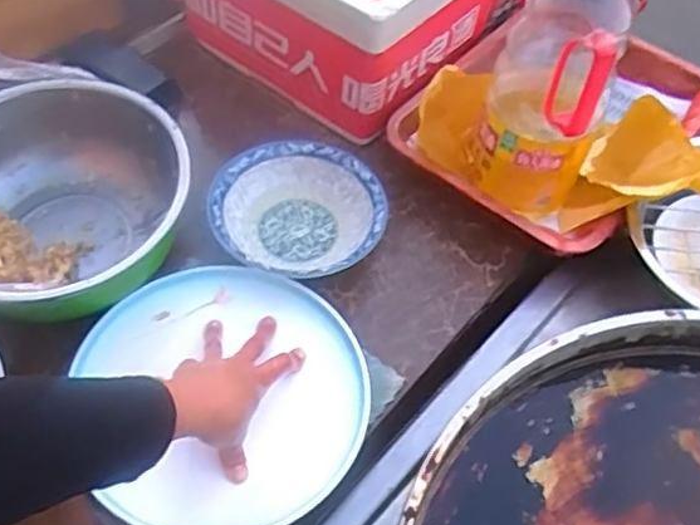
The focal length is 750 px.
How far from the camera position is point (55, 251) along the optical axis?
726 mm

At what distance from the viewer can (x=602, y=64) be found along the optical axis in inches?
26.03

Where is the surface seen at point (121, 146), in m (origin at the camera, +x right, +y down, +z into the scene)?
(-0.244, -0.124, 0.786)

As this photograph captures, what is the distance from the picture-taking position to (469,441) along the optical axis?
654 millimetres

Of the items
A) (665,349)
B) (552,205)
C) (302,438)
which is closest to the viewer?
(302,438)

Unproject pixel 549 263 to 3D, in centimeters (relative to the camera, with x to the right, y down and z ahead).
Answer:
(20.7, 0.1, 79.5)

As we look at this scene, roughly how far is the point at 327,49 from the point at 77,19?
0.30 m

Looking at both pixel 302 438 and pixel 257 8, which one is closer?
pixel 302 438

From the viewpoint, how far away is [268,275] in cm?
71.1

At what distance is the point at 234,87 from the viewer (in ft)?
3.07

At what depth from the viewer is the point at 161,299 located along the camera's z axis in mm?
700

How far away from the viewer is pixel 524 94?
2.586 ft

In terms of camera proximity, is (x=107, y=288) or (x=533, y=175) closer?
(x=107, y=288)

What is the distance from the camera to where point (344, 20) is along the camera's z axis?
75.1 centimetres

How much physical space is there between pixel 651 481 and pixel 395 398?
0.23 metres

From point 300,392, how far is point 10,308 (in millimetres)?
261

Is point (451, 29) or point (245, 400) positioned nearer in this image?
point (245, 400)

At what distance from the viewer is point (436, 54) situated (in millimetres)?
884

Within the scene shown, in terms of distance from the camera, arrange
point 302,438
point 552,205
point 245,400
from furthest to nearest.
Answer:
point 552,205, point 302,438, point 245,400

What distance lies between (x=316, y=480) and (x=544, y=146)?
38.4 cm

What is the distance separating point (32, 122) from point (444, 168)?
1.419 ft

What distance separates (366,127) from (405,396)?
32.7 cm

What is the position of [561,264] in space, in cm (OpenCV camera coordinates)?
(22.1, 0.2, 80.2)
